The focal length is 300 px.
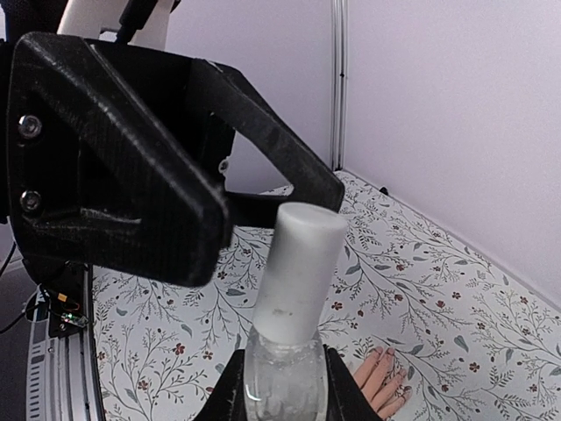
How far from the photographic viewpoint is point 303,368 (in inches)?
2.50

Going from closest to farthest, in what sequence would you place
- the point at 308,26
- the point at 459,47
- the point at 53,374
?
the point at 53,374, the point at 459,47, the point at 308,26

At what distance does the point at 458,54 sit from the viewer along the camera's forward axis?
46.8 cm

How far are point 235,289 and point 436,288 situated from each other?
0.347 metres

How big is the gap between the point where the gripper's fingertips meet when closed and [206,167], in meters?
0.078

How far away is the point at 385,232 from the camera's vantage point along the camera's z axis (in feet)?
1.979

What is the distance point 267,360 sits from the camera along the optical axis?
0.211ft

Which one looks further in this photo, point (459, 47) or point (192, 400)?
point (459, 47)

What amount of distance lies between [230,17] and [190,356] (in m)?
0.676

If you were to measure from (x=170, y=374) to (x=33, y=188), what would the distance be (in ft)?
1.235

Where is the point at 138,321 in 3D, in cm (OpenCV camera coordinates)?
(-23.0, 18.2, 42.2)

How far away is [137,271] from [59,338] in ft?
1.688

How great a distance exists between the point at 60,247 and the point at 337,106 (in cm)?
85.0

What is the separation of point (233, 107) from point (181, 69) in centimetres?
3.1

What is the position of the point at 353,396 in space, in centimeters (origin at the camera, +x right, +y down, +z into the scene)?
(1.8, 4.8, 6.4)

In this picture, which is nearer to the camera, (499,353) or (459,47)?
(499,353)

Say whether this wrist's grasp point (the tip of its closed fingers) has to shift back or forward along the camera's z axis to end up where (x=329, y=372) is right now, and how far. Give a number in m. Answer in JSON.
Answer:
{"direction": "back", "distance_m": 0.017}

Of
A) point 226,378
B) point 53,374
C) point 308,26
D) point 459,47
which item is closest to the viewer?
point 226,378

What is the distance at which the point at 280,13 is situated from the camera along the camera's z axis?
62.8 cm

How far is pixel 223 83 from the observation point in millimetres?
100

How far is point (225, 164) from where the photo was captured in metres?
0.121

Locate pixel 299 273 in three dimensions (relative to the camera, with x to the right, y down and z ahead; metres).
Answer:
(0.004, 0.013, 0.061)

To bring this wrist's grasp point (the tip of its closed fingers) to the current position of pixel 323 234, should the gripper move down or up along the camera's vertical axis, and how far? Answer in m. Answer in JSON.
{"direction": "up", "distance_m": 0.047}

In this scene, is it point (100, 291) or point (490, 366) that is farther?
point (100, 291)

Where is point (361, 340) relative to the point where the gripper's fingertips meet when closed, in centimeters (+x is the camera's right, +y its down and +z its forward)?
(11.3, 13.6, 29.5)

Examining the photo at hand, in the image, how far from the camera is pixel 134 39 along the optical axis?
0.322ft

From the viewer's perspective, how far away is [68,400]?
0.284 m
